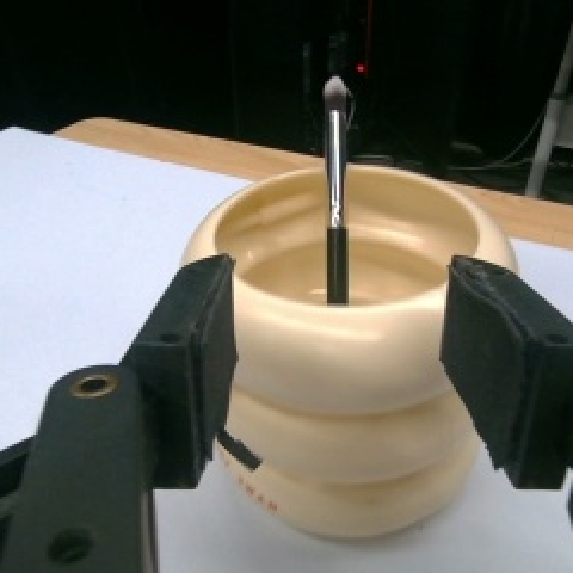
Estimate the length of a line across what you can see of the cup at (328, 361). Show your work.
Physical span: about 12.1 cm
Edges: (293, 524), (370, 167)
Span in pixels = sqrt((370 - 293)^2 + (524 - 167)^2) = 365 px
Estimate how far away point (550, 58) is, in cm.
142.0
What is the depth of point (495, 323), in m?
0.080
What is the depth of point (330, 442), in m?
0.138
